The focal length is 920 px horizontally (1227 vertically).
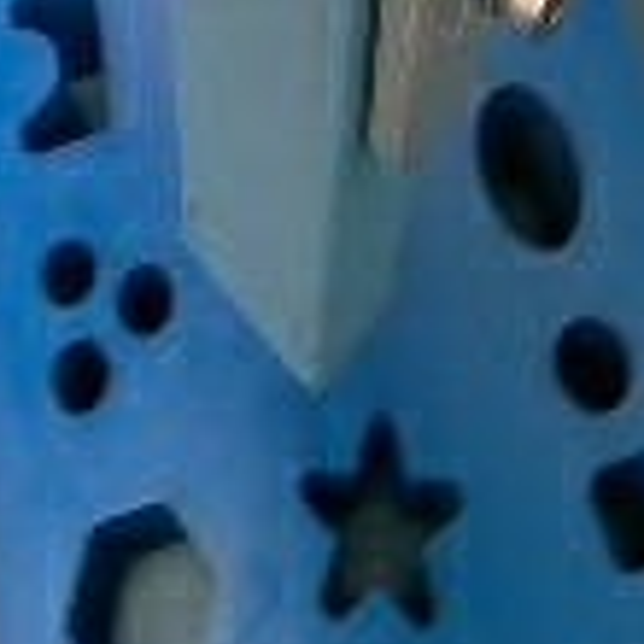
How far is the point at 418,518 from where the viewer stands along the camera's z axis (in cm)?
31.1

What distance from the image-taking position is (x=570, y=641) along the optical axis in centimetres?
25.8

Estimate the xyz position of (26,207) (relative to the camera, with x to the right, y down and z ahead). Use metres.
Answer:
(-0.097, -0.028, 0.294)

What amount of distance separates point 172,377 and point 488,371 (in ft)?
0.309

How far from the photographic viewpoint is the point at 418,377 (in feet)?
0.907

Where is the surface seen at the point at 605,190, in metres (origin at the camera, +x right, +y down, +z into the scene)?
(0.088, -0.031, 0.289)

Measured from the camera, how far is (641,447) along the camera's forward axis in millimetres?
270

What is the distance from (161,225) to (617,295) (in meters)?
0.142

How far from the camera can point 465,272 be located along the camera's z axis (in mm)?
284

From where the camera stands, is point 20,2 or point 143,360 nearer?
point 143,360

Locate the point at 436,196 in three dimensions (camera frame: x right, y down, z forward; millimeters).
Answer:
(36, -30, 291)

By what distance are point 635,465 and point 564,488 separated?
0.024 meters

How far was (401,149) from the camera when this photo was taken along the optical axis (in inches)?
5.29

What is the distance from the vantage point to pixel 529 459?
27.0cm

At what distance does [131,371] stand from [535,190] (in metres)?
0.154

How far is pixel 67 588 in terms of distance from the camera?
0.264 metres

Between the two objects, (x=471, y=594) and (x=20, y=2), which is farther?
(x=20, y=2)

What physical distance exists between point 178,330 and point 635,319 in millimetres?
137

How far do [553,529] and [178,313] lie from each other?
11.9 cm

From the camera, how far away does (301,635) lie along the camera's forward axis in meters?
0.260
